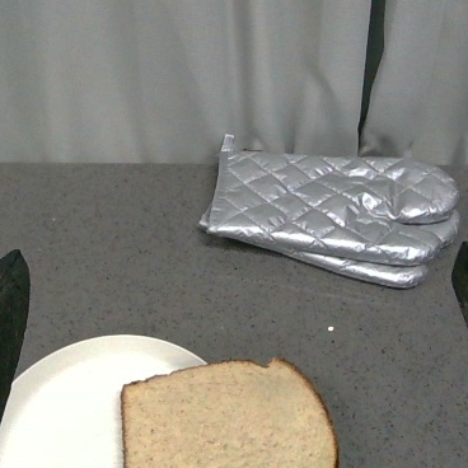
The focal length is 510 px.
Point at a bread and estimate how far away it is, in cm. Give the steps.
Location: (234, 413)
Opposite edges: (122, 413), (327, 413)
Apparent size = 327 - 122 = 205 px
Real size: about 13.6 cm
Depth = focal length * real size / apparent size = 510 * 13.6 / 205 = 33.8 cm
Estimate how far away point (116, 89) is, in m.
0.585
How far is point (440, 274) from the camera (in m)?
0.490
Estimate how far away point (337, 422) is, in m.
0.359
